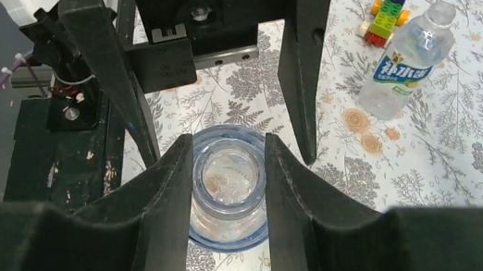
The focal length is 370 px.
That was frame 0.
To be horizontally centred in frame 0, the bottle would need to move left.
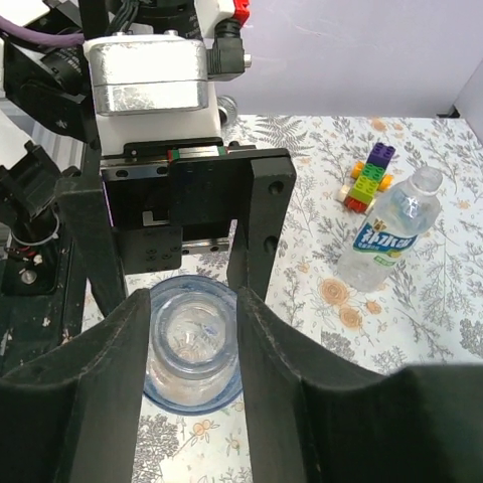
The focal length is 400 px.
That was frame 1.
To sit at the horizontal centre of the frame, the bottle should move left.
